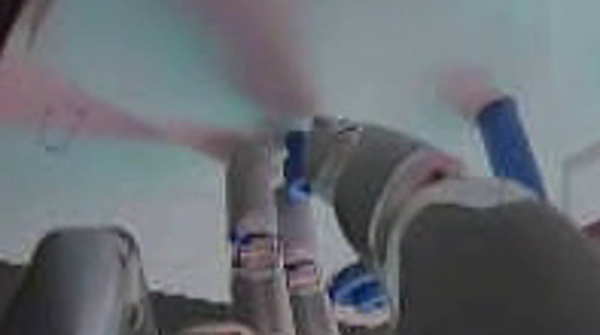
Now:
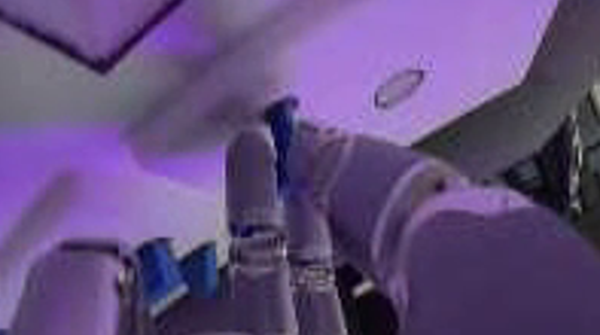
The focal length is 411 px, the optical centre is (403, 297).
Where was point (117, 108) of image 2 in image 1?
[582, 147]
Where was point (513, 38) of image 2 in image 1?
out of view
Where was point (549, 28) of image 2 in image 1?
out of view
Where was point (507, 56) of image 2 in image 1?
out of view
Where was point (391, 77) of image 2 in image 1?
out of view
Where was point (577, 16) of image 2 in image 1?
out of view
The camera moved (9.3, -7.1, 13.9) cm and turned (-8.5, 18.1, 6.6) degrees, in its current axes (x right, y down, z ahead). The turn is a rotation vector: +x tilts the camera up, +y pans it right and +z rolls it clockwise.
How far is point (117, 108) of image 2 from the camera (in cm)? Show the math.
Same point in image 1: (582, 147)
Lens distortion: too large to triangulate
Estimated depth: about 8.4 cm
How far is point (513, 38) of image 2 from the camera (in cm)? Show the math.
Same point in image 1: out of view, so can't triangulate
Estimated depth: about 18.1 cm
